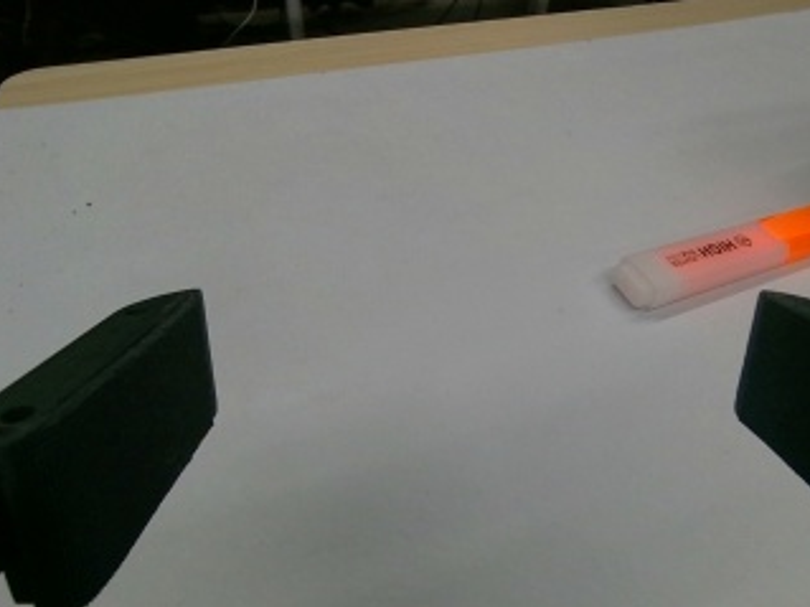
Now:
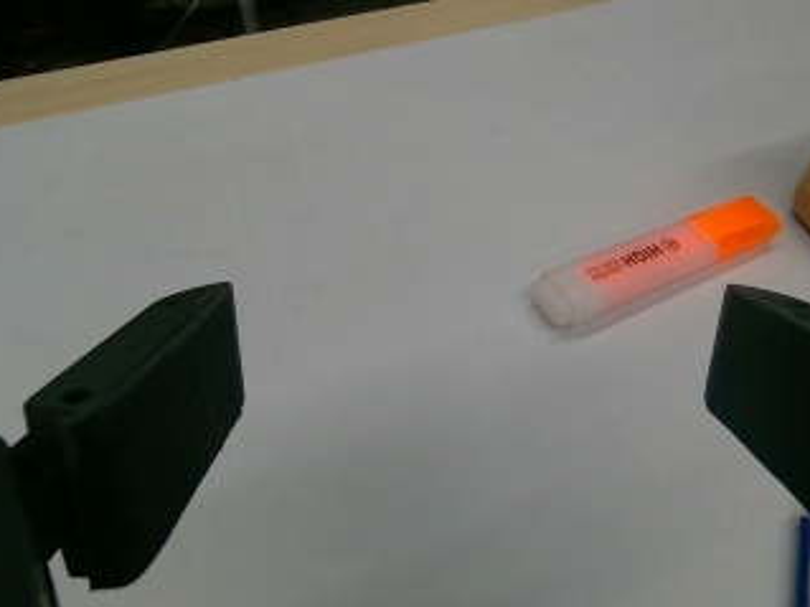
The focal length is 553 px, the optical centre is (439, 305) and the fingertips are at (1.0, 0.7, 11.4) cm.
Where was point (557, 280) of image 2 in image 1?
[637, 264]
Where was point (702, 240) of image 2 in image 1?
[773, 239]
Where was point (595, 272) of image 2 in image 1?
[674, 259]
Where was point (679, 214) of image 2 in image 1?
[752, 215]
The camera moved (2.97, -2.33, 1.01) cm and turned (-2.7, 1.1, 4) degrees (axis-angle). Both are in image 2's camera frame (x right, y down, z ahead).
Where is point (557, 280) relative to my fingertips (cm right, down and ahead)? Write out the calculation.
Match in image 1: (637, 264)
Lens distortion: small
Without the rotation = (637, 264) rotated by (2.7, -1.1, -4) degrees = (622, 225)
Shift in x = 622 - 557 = 65 px
Pixels from centre = 622 - 439 = 183 px
Depth = (focal length · move right - pixels from centre · move ahead) / shift = (553 · 2.97 - 183 · 1.01) / 65 = (1642.41 - 184.83) / 65 = 1457.58 / 65 = 22.4 cm
Right of the camera = (x - centre x) · depth / focal length = (557 - 439) · 22.4 / 553 = 4.8 cm
Down from the camera = (y - centre y) · depth / focal length = (280 - 305) · 22.4 / 553 = -1.0 cm
From the fingertips = (right, down, depth) - fingertips = (4.8, -1.0, 22.4) - (1.0, 0.7, 11.4) = (3.8, -1.7, 11.0) cm
Between the fingers? no
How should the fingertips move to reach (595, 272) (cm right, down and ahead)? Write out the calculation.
Match in image 1: (674, 259)
Lens distortion: small
Without the rotation = (674, 259) rotated by (2.7, -1.1, -4) degrees = (658, 217)
Shift in x = 658 - 595 = 63 px
Pixels from centre = 658 - 439 = 219 px
Depth = (focal length · move right - pixels from centre · move ahead) / shift = (553 · 2.97 - 219 · 1.01) / 63 = (1642.41 - 221.19) / 63 = 1421.22 / 63 = 22.6 cm
Right of the camera = (x - centre x) · depth / focal length = (595 - 439) · 22.6 / 553 = 6.4 cm
Down from the camera = (y - centre y) · depth / focal length = (272 - 305) · 22.6 / 553 = -1.3 cm
From the fingertips = (right, down, depth) - fingertips = (6.4, -1.3, 22.6) - (1.0, 0.7, 11.4) = (5.4, -2.0, 11.2) cm
Between the fingers? no
